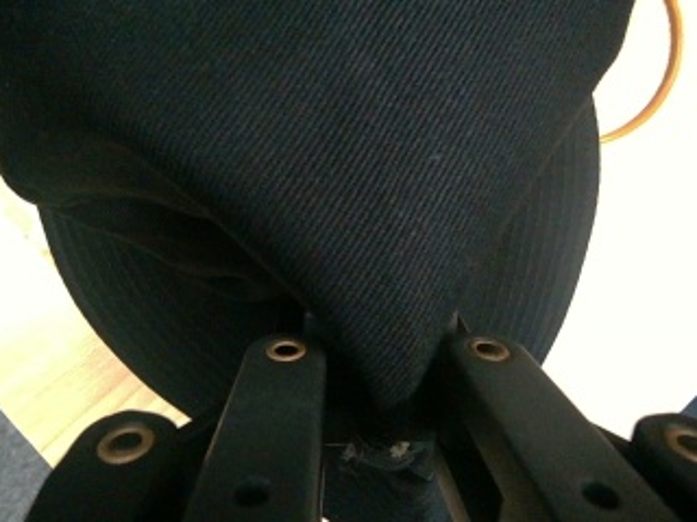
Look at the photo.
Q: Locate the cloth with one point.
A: (323, 164)
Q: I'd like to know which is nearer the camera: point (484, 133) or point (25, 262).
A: point (484, 133)
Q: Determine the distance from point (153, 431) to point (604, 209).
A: 32.4 cm
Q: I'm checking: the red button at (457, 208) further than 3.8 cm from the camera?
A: I don't see any red button in this image.
